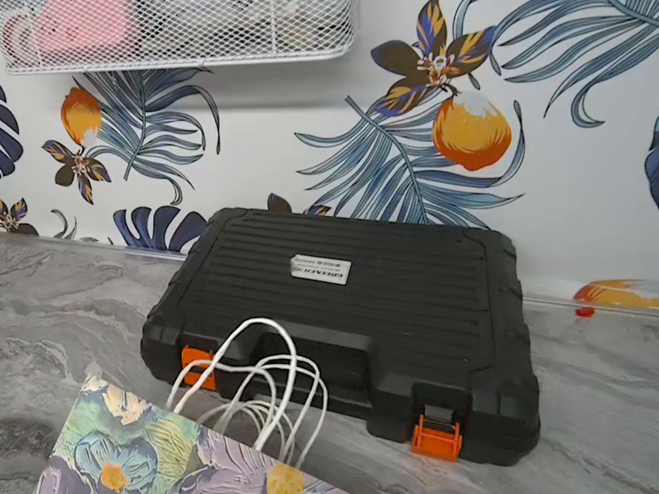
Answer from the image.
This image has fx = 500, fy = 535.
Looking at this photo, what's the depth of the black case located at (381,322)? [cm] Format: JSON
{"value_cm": 56.0}
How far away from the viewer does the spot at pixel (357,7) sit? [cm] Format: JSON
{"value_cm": 54.8}
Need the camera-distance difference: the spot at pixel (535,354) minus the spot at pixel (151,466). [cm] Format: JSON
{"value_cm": 32.0}
